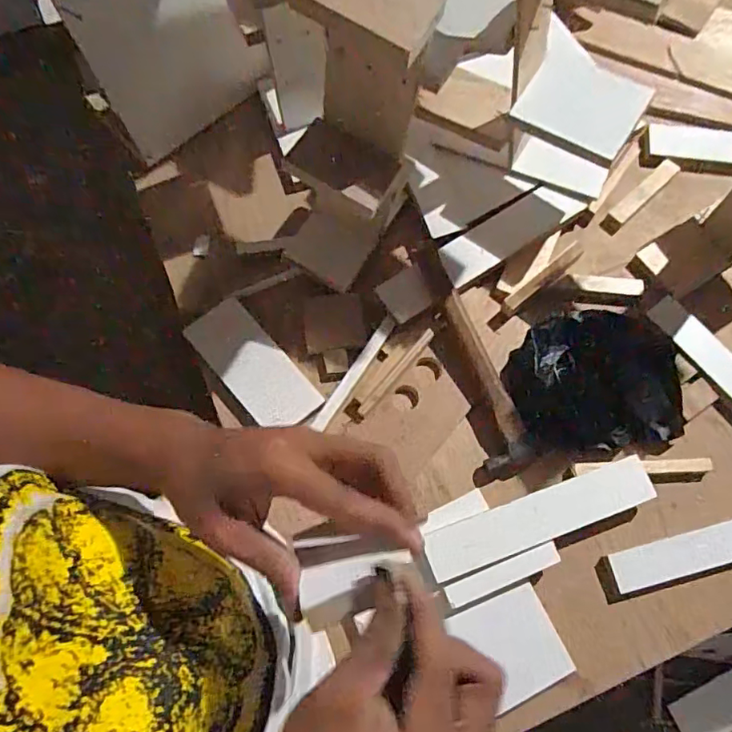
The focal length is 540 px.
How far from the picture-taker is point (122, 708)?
0.885 ft

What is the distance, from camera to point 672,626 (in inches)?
23.13

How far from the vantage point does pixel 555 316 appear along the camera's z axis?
0.72 m

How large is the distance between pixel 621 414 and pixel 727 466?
0.494 ft

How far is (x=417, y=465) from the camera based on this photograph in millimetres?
690

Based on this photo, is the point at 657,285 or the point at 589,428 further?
the point at 657,285

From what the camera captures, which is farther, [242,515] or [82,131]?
[82,131]

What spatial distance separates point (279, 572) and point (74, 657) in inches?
4.36

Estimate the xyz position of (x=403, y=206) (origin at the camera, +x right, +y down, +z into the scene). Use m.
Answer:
(0.056, -0.216, 0.794)

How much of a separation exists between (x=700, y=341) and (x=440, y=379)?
0.37m

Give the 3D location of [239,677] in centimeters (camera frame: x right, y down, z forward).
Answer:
(-8.5, 21.2, 34.8)

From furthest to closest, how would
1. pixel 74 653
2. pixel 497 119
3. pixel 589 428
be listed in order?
pixel 497 119 → pixel 589 428 → pixel 74 653

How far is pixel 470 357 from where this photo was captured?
723mm

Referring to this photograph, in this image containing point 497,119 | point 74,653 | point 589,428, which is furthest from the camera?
point 497,119

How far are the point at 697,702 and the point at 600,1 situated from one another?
59.96 inches

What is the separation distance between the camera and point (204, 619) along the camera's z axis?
343 mm

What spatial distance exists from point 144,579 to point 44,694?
0.313 ft

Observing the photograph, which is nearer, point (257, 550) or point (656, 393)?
point (257, 550)

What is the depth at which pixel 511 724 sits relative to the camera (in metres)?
0.56

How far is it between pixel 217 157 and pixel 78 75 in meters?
0.19

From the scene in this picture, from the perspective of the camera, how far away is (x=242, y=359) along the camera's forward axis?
73.3cm

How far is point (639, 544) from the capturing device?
2.046ft

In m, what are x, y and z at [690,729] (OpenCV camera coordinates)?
(0.797, 0.890, 1.177)
